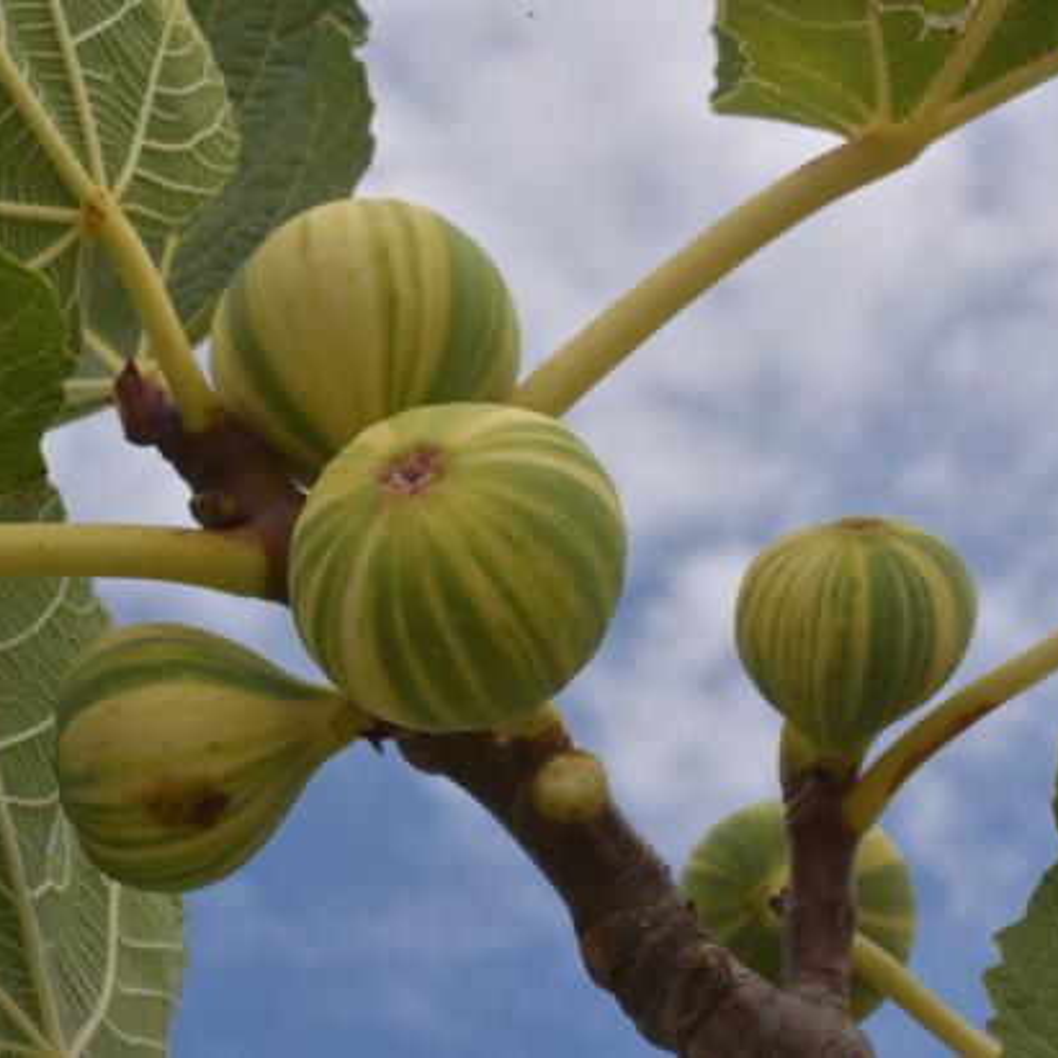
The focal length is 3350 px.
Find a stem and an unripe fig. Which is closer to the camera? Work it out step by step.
Stem: at (711, 261), depth ≈ 43.6 cm
Unripe fig: at (456, 565), depth ≈ 37.5 cm
Compare the depths: 37.5 < 43.6
Closer to the camera: unripe fig
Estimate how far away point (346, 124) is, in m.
0.522
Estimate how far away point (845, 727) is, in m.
0.445
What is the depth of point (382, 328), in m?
0.412
